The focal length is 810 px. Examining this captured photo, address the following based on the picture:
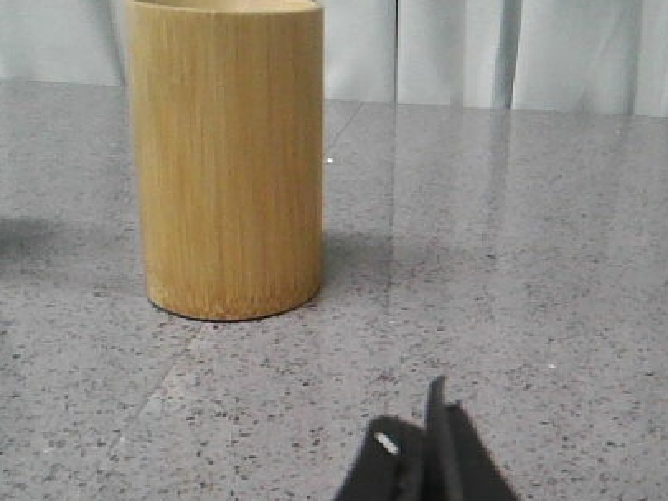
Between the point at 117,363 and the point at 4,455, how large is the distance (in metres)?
0.061

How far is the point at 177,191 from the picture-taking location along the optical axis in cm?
33.9

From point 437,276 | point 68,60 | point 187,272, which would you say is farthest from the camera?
point 68,60

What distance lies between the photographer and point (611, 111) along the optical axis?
2.398 ft

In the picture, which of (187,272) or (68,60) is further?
(68,60)

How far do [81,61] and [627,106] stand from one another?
0.520 m

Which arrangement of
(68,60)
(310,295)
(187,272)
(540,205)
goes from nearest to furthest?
(187,272)
(310,295)
(540,205)
(68,60)

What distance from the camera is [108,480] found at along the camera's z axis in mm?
260

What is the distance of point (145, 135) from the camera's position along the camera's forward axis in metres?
0.341

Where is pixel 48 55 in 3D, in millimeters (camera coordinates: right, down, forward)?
(-273, -188, 817)

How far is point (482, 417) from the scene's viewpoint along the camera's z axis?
287mm

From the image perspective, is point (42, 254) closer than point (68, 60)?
Yes

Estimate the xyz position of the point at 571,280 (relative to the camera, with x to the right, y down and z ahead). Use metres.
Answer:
(0.118, 0.015, 0.396)

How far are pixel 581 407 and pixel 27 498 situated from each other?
0.610 feet

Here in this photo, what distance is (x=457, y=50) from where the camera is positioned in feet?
2.462

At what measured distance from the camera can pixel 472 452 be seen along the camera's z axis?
0.098 m

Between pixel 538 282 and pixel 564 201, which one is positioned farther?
pixel 564 201

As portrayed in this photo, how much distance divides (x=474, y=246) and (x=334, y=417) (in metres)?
0.178

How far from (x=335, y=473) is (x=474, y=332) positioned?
111 millimetres

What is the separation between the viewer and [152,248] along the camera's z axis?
14.17 inches

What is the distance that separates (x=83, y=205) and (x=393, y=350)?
0.248 meters

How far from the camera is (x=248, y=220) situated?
1.118 feet

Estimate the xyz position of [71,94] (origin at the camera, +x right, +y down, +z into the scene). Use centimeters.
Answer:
(-23.9, -14.3, 77.6)
